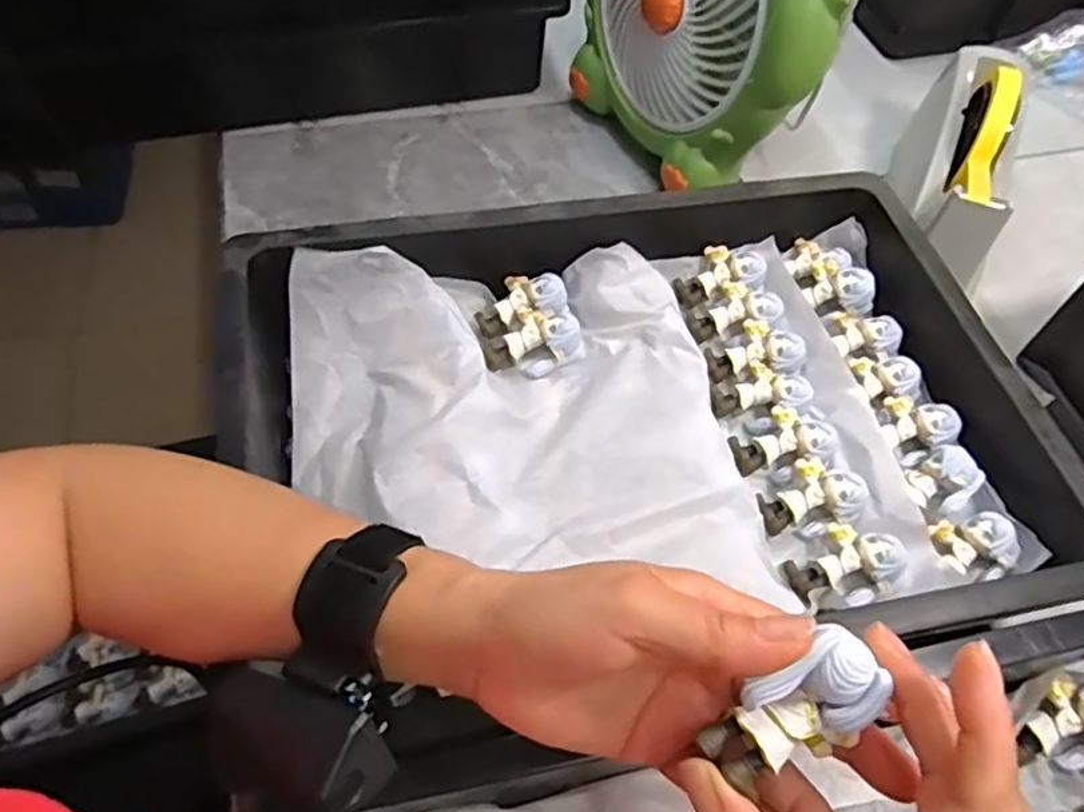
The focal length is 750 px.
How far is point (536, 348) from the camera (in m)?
0.487
